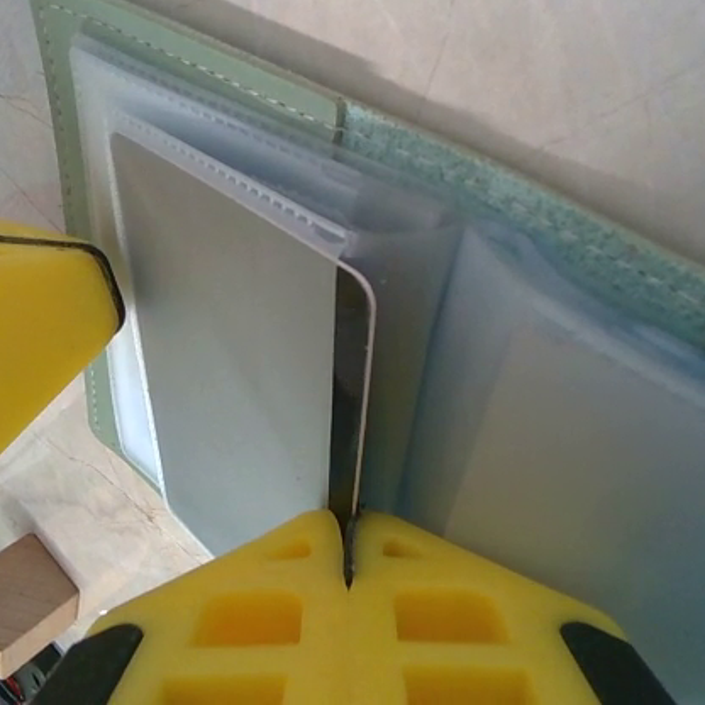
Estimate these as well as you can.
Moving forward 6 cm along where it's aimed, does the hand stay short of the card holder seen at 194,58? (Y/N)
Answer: N
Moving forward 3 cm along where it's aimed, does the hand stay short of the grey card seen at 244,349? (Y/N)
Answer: N
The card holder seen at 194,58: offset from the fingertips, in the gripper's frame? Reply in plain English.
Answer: Measured from the fingertips in the end effector's frame, the card holder seen at 194,58 lies 2.1 cm to the left, 6.2 cm up and 2.6 cm forward.
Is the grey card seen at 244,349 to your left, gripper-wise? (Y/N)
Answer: Y
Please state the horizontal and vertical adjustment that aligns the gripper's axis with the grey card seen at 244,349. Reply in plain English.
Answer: In the gripper frame, pointing the fingers straight at the grey card seen at 244,349 calls for a shift of 1.5 cm to the left and 2.4 cm up.
